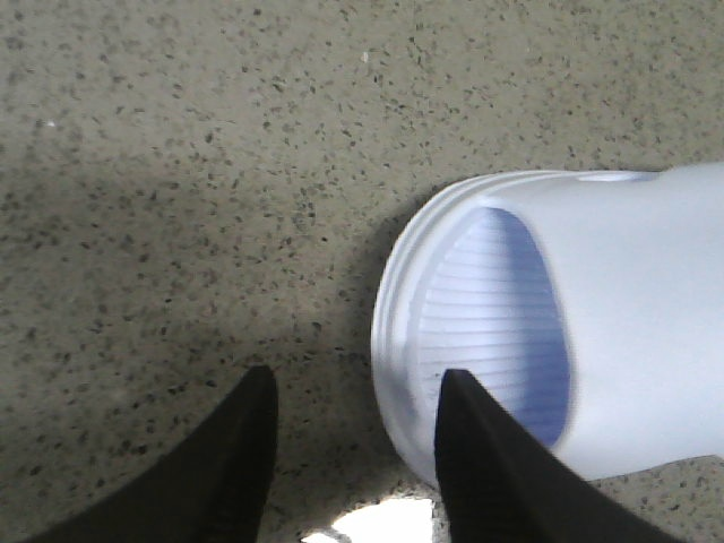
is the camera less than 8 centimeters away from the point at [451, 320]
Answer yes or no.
no

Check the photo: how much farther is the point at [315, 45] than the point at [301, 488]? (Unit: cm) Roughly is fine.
3 centimeters.

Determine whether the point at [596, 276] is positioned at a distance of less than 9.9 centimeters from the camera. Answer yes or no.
no

